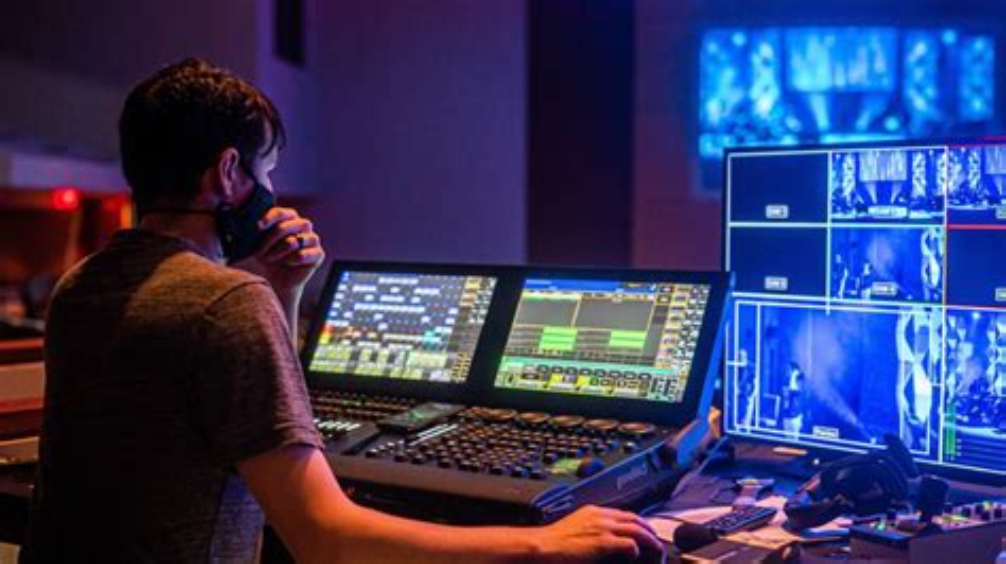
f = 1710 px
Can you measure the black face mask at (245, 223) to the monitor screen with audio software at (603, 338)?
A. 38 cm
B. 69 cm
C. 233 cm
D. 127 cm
B.

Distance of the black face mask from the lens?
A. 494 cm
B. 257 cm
B.

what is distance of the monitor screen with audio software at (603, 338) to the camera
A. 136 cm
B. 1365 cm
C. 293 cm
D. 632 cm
C.

